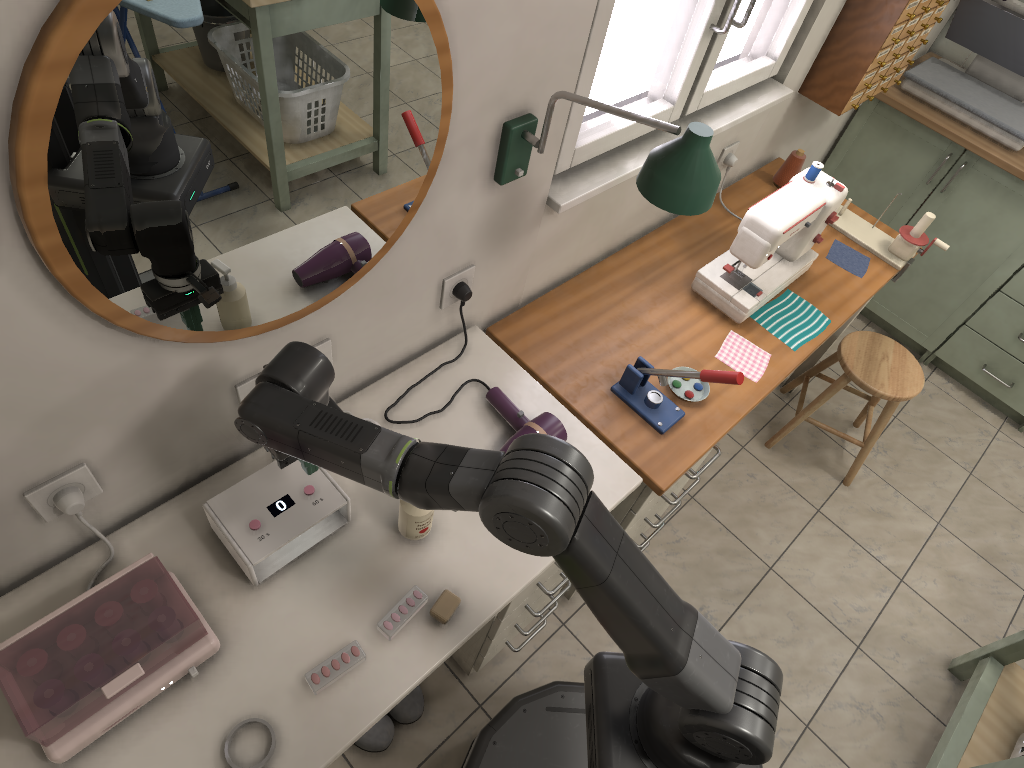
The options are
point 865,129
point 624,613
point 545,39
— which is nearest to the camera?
point 624,613

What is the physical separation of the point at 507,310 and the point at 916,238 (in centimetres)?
129.0

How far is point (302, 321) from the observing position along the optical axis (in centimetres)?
111.2

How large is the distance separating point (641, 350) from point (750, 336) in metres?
0.321

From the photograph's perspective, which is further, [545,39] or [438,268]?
[438,268]

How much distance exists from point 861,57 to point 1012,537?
1797 millimetres

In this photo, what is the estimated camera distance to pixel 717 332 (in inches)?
67.46

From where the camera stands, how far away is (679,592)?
2.077 m

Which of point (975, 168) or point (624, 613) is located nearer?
point (624, 613)

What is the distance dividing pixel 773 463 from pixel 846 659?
0.693 m

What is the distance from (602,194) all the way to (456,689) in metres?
1.347

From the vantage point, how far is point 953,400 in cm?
282.3

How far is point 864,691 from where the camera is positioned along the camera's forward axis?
1.984 m

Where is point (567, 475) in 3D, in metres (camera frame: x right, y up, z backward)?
(0.057, -0.093, -0.676)

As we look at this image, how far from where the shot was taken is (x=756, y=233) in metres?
1.600

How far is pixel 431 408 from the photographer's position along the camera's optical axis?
4.489 ft

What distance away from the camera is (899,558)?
2.292 m

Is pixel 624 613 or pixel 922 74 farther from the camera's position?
pixel 922 74

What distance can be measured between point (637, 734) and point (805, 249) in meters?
1.362

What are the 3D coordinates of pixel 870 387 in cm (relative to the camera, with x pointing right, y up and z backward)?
(115.7, -1.1, -214.0)

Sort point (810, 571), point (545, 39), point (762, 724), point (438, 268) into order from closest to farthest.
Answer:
point (762, 724)
point (545, 39)
point (438, 268)
point (810, 571)

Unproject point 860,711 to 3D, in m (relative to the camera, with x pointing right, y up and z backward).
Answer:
(1.022, -0.961, -1.945)

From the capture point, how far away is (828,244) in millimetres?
2039
